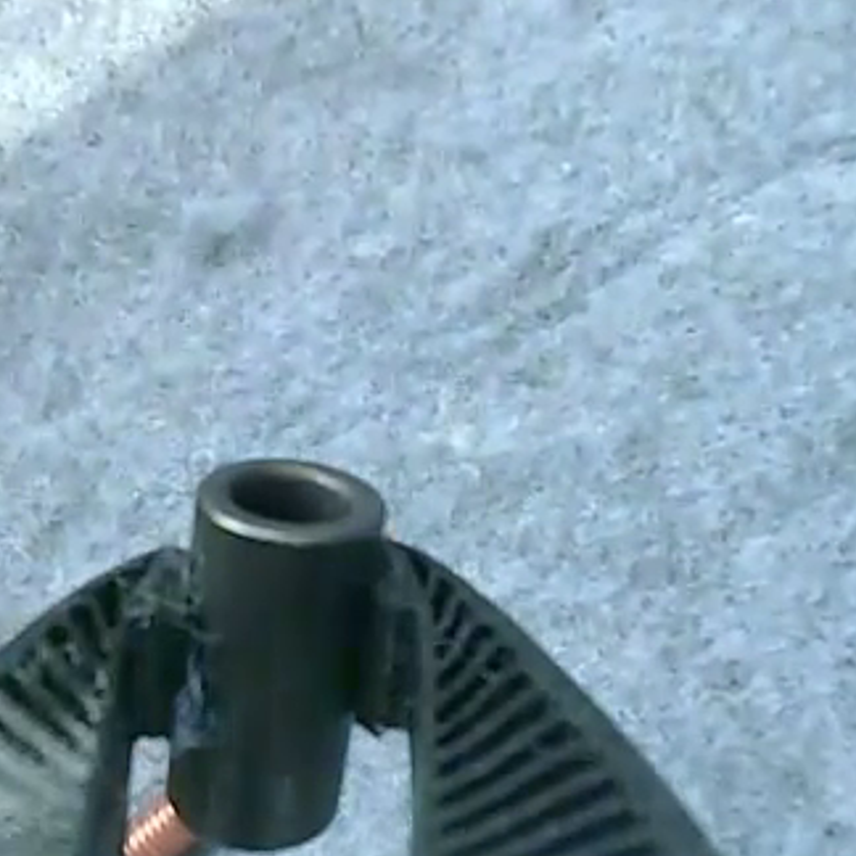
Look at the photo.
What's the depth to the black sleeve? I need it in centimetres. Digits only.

10.7

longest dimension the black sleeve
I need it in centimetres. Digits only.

3.7

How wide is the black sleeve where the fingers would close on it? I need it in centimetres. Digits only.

1.7

